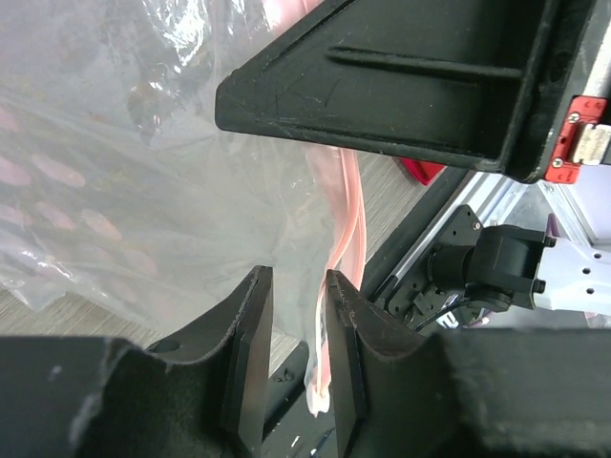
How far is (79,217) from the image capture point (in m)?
0.330

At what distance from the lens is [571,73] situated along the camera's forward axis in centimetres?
8.1

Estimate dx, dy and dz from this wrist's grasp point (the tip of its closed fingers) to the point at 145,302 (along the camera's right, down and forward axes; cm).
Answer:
(-14.7, 4.9, 20.0)

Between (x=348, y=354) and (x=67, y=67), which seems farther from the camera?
(x=67, y=67)

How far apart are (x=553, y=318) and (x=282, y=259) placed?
491 mm

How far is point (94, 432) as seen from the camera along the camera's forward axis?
3.0 centimetres

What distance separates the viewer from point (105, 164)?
342mm

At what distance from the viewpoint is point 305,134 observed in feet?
0.355

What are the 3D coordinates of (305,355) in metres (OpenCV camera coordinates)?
(-0.001, 0.141, 0.426)

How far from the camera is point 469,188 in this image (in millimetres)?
546

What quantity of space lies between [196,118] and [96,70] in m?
0.095

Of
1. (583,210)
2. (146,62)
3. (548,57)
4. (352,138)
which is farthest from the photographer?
(583,210)

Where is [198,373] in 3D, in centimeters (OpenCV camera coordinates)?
(-1.3, 1.7, 4.6)

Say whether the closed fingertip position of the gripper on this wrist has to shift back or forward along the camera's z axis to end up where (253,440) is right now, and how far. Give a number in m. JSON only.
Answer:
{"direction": "back", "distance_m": 0.054}

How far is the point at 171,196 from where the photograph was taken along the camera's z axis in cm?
36.6

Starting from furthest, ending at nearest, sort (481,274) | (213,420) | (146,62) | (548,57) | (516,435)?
1. (481,274)
2. (146,62)
3. (548,57)
4. (213,420)
5. (516,435)

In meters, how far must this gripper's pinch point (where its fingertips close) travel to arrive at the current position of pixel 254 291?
0.037

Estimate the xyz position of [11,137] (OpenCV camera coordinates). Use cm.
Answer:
(-24.7, -7.8, 31.1)

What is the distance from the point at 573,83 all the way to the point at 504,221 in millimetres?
553

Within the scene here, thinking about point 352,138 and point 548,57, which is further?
point 352,138

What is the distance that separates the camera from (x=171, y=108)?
36.7 centimetres

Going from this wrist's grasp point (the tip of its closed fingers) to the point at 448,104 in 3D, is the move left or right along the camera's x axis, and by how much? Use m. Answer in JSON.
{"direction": "right", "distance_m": 0.043}

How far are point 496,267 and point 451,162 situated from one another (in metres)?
0.329

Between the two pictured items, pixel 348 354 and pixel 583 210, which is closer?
pixel 348 354

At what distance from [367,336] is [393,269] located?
1.383 ft

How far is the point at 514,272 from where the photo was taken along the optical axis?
0.372 metres

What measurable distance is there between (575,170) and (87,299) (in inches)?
14.17
